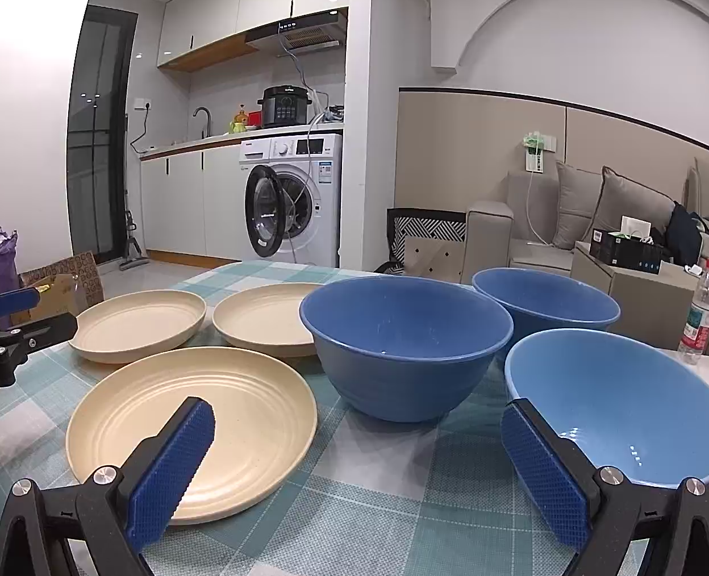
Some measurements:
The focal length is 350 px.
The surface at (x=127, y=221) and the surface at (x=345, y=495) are 2878 mm apart.
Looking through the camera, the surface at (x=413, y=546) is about 153 mm away.
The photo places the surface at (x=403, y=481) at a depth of 204 mm.
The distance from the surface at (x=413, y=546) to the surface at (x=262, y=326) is 329 mm.
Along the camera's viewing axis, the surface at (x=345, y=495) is 192 mm out.
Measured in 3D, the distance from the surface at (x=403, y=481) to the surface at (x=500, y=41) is 2377 mm.
